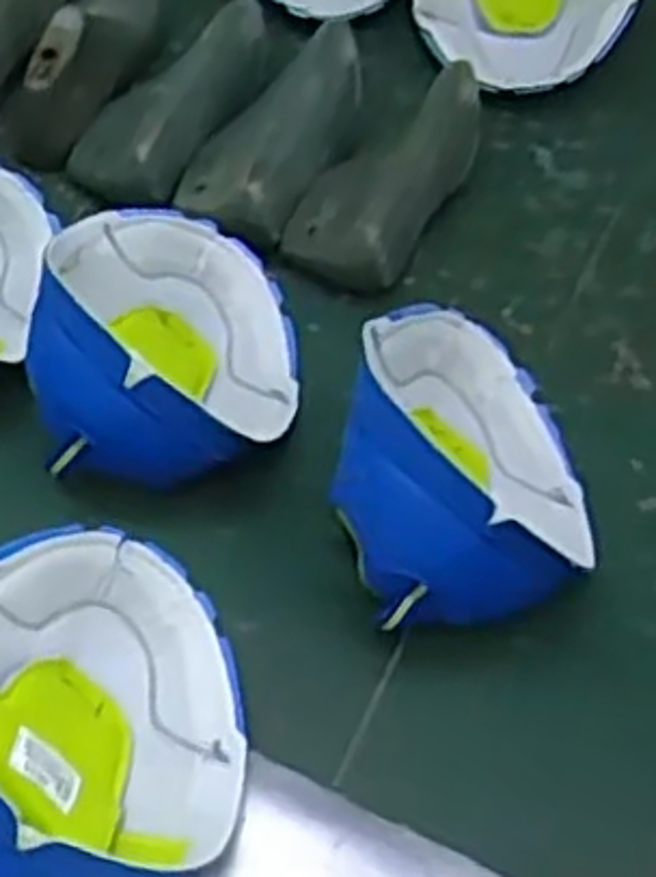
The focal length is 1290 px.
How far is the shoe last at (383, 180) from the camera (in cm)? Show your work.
Edge pixels: (467, 64), (323, 281)
Real size ~ 16.3 cm
Apparent size = sqrt((467 - 323)**2 + (281 - 64)**2) = 260 px
Distance = focal length * real size / apparent size = 1290 * 16.3 / 260 = 80.9 cm
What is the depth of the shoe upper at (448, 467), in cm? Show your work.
Edge pixels: (389, 312), (503, 618)
Real size ~ 16.1 cm
Apparent size = sqrt((503 - 389)**2 + (618 - 312)**2) = 327 px
Distance = focal length * real size / apparent size = 1290 * 16.1 / 327 = 63.5 cm
